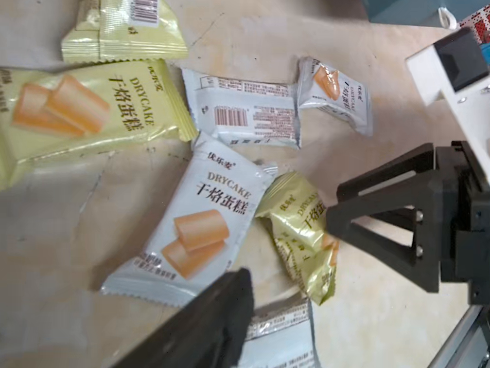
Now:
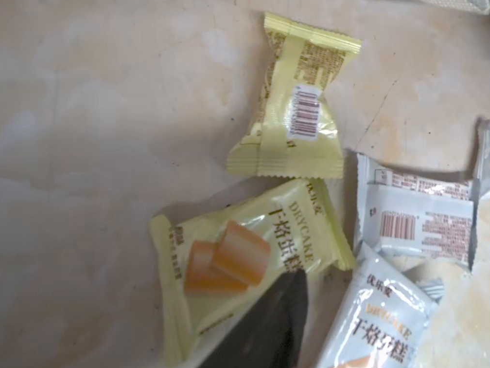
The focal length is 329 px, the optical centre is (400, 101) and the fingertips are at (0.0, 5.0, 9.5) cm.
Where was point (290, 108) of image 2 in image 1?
out of view
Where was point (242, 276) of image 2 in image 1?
[78, 123]
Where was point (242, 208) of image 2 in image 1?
[79, 70]
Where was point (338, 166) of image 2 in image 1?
[173, 54]
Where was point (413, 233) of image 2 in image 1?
[245, 121]
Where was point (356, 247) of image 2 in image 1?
[195, 128]
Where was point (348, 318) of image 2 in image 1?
[192, 183]
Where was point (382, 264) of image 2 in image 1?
[220, 145]
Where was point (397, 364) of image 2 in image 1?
[240, 215]
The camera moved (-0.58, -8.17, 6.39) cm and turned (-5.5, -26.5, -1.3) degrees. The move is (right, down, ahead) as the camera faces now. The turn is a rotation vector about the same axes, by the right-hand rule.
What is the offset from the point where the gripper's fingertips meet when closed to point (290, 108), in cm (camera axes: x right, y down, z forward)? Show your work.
Match in image 1: out of view, so can't triangulate
Depth ~ 15.8 cm
Right of the camera = (x - centre x) * depth / focal length = (290 - 400) * 15.8 / 329 = -5.3 cm
Down from the camera = (y - centre y) * depth / focal length = (108 - 101) * 15.8 / 329 = 0.3 cm
Offset = (right, down, depth) - fingertips = (-5.3, 0.3, 15.8) - (0.0, 5.0, 9.5) = (-5.3, -4.7, 6.3) cm
Would the fingertips close on that exact spot? no
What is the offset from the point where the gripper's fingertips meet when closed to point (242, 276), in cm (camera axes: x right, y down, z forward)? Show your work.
Match in image 1: (78, 123)
Lens distortion: small
With the camera's turn undone = (78, 123) rotated by (5.5, 26.5, 1.3) degrees = (294, 85)
Parallax in y = 85 - 276 = -191 px
Pixels from centre = 85 - 101 = -16 px
Depth = (focal length * move down - pixels from centre * move ahead) / parallax = (329 * (-8.17) - (-16) * 6.39) / (-191) = (-2687.93 - (-102.24)) / (-191) = -2585.69 / (-191) = 13.5 cm
Right of the camera ~ -6.6 cm
Down from the camera ~ 6.8 cm
Offset = (right, down, depth) - fingertips = (-6.6, 6.8, 13.5) - (0.0, 5.0, 9.5) = (-6.6, 1.8, 4.0) cm
Would the fingertips close on that exact spot? no
